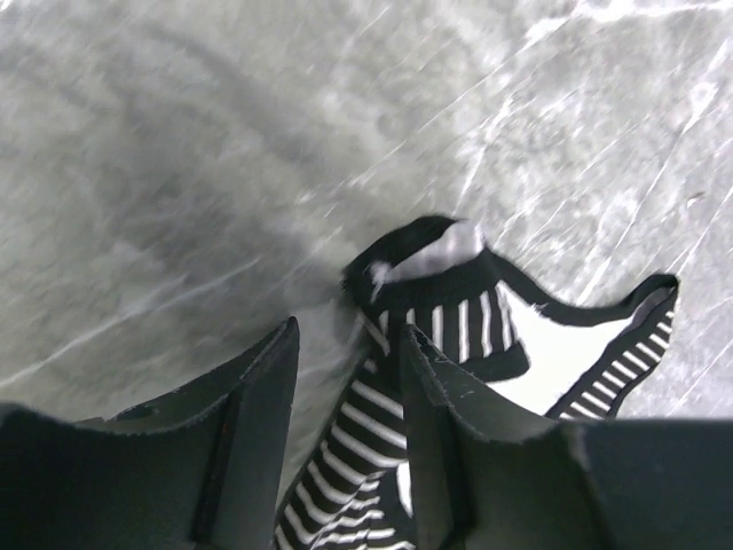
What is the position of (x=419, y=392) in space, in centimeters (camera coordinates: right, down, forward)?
(1.1, 2.4, 9.2)

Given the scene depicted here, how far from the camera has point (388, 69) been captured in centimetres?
13.7

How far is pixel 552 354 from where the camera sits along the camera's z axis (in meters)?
0.26

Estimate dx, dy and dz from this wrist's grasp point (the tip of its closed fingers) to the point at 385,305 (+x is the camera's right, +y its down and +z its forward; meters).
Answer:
(0.013, -0.008, 0.012)

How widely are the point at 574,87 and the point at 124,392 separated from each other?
201 mm

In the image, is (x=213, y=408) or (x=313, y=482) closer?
(x=213, y=408)

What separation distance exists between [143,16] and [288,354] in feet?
0.30

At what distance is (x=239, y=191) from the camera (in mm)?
126

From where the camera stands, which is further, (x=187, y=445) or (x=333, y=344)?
(x=333, y=344)

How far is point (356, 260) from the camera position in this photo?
15.7 cm

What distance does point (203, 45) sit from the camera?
0.355ft

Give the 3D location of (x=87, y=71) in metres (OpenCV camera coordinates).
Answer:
(-0.061, -0.046, 0.098)

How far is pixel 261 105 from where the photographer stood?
12.1 cm

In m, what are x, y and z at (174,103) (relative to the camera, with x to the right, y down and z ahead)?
(-0.047, -0.043, 0.109)

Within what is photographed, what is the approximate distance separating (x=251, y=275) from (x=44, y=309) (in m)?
0.05

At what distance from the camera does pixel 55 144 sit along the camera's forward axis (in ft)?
0.33

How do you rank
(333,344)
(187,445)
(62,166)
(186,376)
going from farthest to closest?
(333,344), (186,376), (62,166), (187,445)

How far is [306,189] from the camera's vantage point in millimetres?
137

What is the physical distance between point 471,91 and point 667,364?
0.33 m

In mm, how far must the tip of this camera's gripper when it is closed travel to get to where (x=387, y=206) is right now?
45

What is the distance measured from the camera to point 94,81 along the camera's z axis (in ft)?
0.33

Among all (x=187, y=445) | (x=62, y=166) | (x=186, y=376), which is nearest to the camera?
(x=187, y=445)

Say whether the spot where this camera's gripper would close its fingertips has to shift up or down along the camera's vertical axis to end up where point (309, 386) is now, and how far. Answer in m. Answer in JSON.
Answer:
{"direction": "down", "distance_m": 0.023}

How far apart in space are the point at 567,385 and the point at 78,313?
26.7 cm

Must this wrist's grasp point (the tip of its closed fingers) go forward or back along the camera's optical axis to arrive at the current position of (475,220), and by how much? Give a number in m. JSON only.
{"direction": "forward", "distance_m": 0.032}

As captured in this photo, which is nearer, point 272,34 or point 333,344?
point 272,34

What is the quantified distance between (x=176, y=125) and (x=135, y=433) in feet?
0.29
